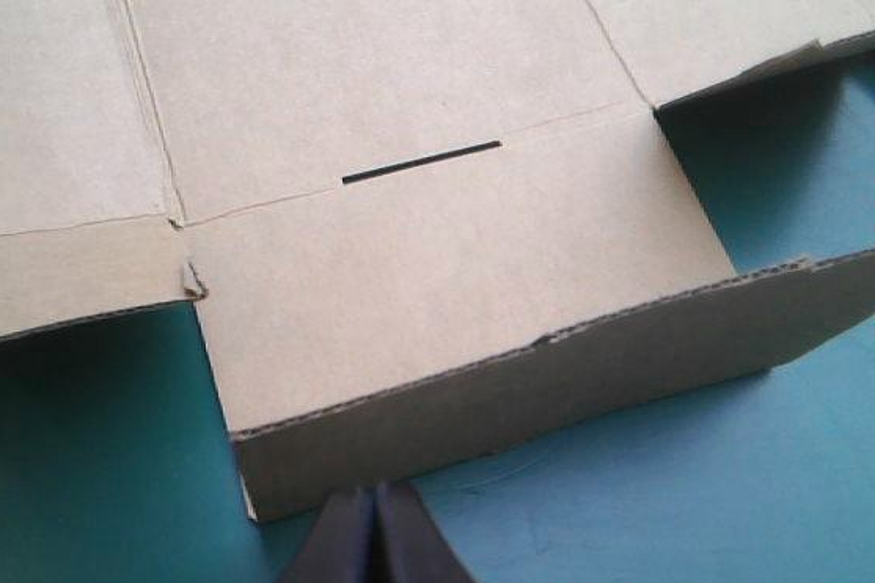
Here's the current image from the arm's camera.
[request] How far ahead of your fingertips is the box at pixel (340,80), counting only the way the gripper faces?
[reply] 8.1 in.
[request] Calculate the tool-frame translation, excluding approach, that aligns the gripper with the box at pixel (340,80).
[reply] Left by 0.4 in and up by 2.3 in.
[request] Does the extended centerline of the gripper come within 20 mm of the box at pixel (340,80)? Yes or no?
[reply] No.
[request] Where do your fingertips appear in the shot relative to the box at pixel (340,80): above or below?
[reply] Below.
